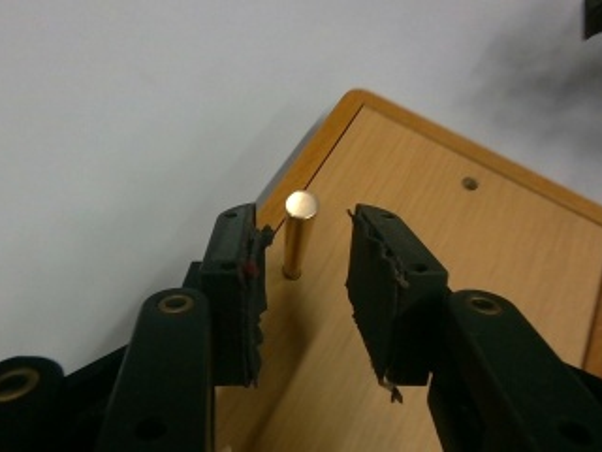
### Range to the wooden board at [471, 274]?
It's roughly 5.5 inches from the lens.

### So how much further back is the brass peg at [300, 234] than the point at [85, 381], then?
About 1.0 inches further away.

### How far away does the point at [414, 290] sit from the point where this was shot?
Its depth is about 3.0 inches.

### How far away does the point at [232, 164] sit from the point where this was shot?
It's about 6.7 inches away.

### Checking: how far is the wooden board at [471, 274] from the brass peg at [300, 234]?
Roughly 3.1 inches.

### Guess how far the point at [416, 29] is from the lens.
I'd estimate 8.9 inches.

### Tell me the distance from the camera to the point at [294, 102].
Close to 7.5 inches.

